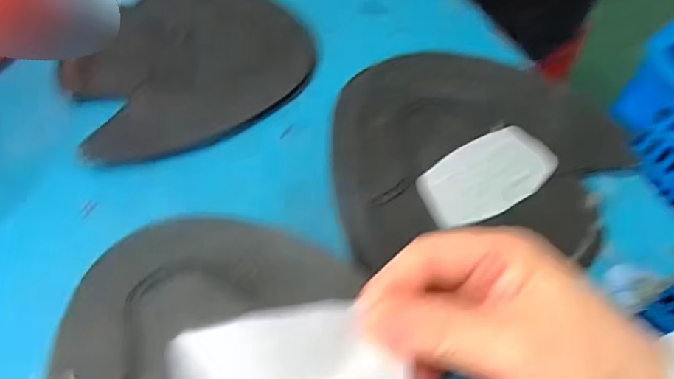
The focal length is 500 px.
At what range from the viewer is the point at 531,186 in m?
0.34

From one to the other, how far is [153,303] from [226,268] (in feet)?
0.14

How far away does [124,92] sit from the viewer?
0.38 m

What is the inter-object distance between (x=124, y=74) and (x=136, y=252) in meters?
0.16

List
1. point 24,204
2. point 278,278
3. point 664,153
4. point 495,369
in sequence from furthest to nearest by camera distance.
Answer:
point 664,153 > point 24,204 > point 278,278 > point 495,369

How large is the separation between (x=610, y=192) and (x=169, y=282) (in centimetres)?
30.0

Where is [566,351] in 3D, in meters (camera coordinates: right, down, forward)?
(0.080, 0.057, 0.176)

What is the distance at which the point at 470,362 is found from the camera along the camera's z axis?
0.603 feet

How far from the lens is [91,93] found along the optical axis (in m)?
0.38

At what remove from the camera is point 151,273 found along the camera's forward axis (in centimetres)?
29.1

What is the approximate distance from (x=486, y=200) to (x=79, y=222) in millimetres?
269

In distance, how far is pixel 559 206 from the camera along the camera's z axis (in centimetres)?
33.2

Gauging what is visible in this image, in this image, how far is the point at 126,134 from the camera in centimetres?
36.5

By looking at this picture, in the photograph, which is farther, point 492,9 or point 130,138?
point 492,9

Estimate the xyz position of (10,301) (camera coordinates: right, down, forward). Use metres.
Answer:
(-0.199, 0.068, 0.307)

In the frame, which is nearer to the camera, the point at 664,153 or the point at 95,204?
the point at 95,204

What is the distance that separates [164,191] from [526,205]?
0.25 m

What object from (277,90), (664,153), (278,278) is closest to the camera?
(278,278)

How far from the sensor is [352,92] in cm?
38.4

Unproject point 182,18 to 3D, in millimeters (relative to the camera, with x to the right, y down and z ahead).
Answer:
(-128, -142, 419)

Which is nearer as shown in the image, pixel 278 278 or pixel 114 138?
pixel 278 278

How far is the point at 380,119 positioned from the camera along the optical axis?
364mm

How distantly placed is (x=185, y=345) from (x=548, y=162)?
10.61 inches
